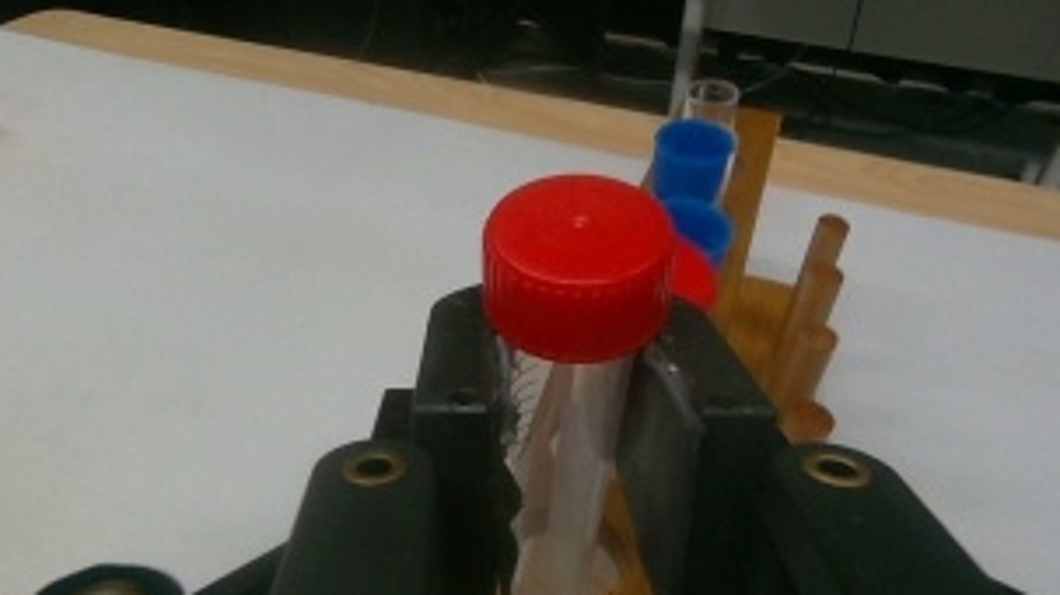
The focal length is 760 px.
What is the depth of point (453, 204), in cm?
37.8
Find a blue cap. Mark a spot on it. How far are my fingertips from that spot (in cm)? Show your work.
Where the fingertips would meet: at (545, 369), depth ~ 11.2 cm
Blue cap: at (694, 145), depth ~ 16.2 cm
Forward = object depth - fingertip depth = 16.2 - 11.2 = 5.0 cm
Right of the fingertips ~ 3.6 cm
Down from the fingertips ~ -4.4 cm
Straight-line distance = sqrt(forward**2 + right**2 + down**2) = sqrt(5.0**2 + 3.6**2 + (-4.4)**2) = 7.6 cm
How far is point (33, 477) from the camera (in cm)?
24.9
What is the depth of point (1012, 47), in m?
1.409
